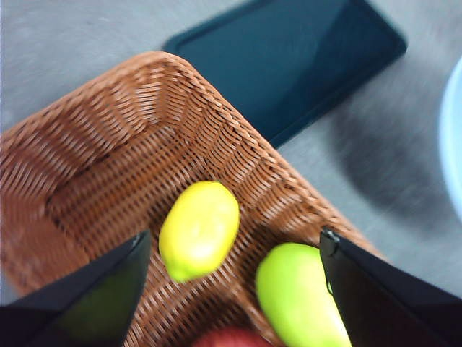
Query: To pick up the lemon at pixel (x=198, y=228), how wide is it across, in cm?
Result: The lemon at pixel (x=198, y=228) measures 5.5 cm across.
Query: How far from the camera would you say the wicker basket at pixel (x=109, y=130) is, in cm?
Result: Relative to the camera, the wicker basket at pixel (x=109, y=130) sits at a depth of 29.4 cm.
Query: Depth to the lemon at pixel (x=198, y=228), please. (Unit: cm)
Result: The z-distance from the camera to the lemon at pixel (x=198, y=228) is 23.7 cm.
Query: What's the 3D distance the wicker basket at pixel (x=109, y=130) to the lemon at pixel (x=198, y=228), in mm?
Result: Measured in 3D, the distance from the wicker basket at pixel (x=109, y=130) to the lemon at pixel (x=198, y=228) is 130 mm.
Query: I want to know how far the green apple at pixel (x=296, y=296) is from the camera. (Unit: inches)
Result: In camera coordinates, the green apple at pixel (x=296, y=296) has a depth of 8.6 in.
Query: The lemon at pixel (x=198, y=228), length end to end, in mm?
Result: Taking its longest dimension, the lemon at pixel (x=198, y=228) measures about 79 mm.
